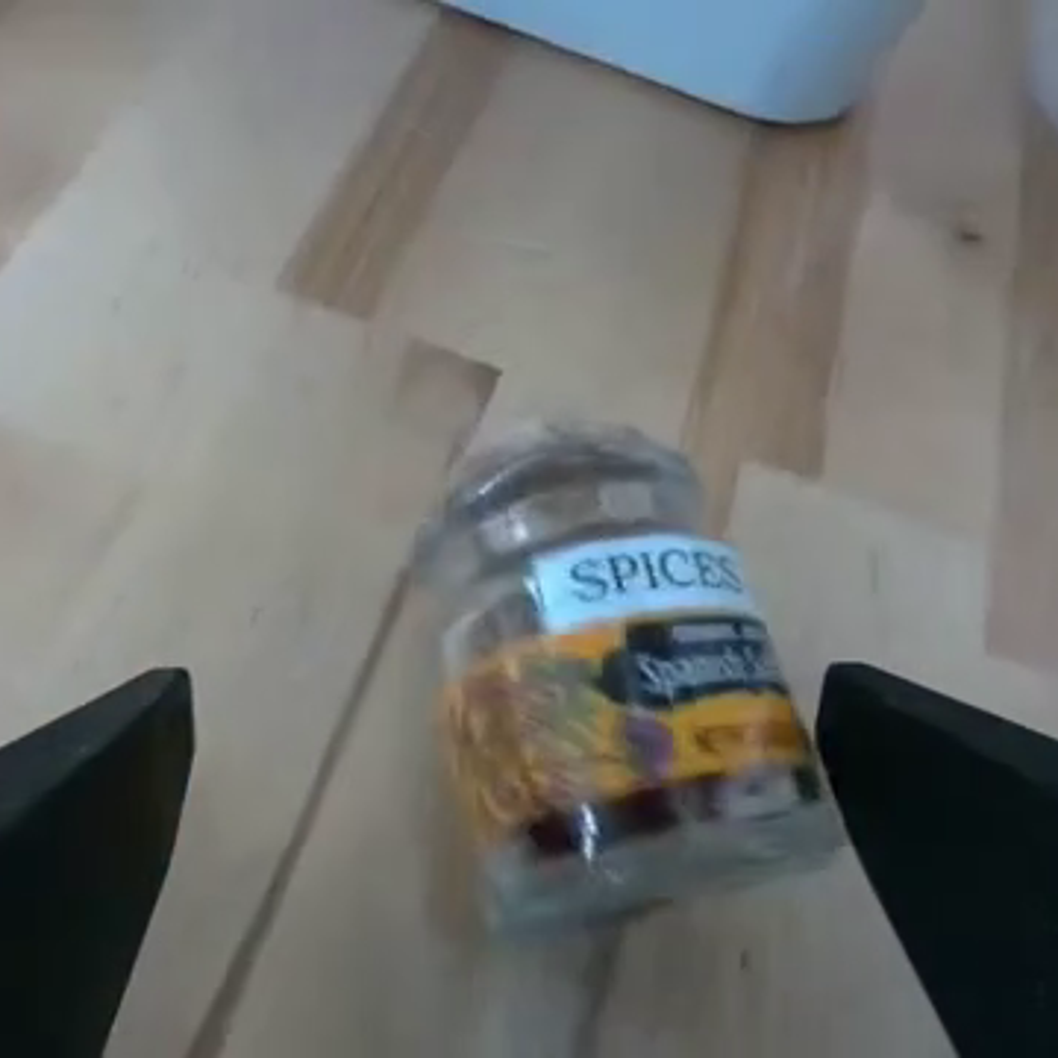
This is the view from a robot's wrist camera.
Question: What's the overall length of the small spice jar, in centimeters?
Answer: 5.5 centimeters

Question: With the gripper opened to 2.2 centimeters, will the small spice jar fit between the fingers? Answer yes or no.
Answer: no

